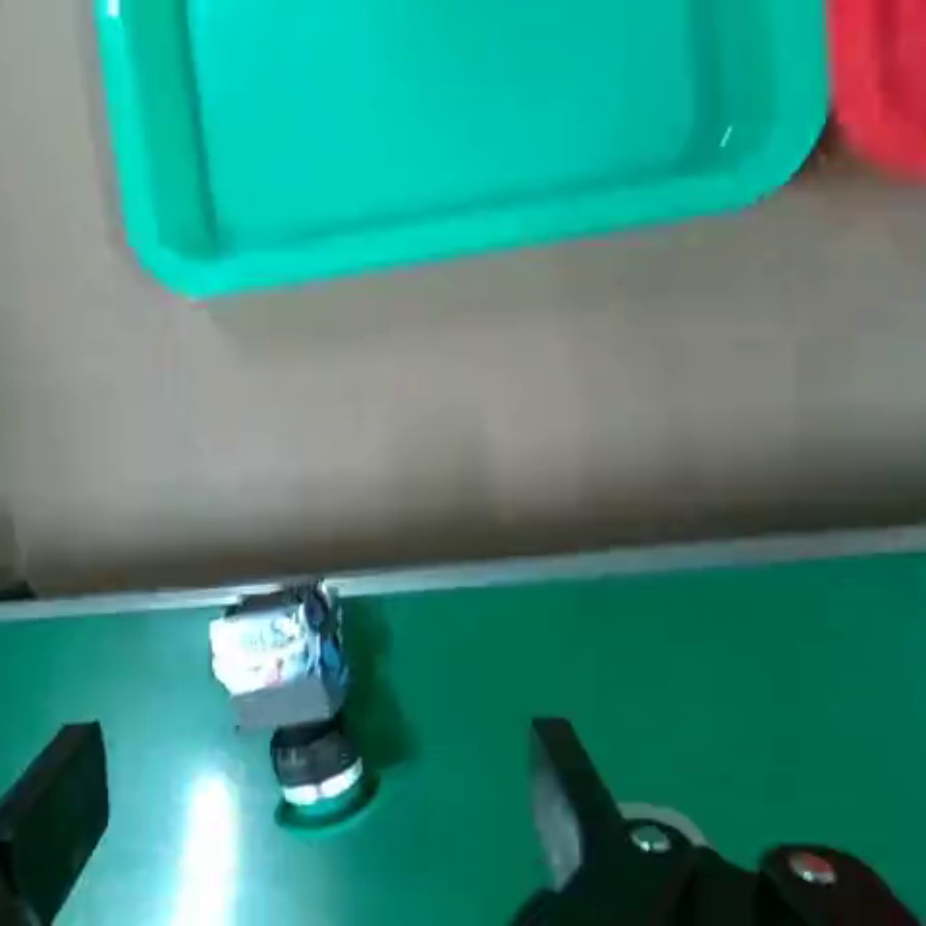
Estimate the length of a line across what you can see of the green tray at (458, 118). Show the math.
Real size ≈ 26.6 cm
Edge pixels: (112, 148), (813, 148)
Size in pixels = 813 - 112 = 701 px
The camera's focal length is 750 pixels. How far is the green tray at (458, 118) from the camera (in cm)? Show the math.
Distance from the camera = focal length · real size / size in pixels = 750 · 26.6 / 701 = 28.5 cm
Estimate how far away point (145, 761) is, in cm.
28.4
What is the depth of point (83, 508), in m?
0.360
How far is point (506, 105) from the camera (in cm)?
29.9
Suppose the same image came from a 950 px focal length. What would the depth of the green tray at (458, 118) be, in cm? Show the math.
Distance from the camera = focal length · real size / size in pixels = 950 · 26.6 / 701 = 36.0 cm
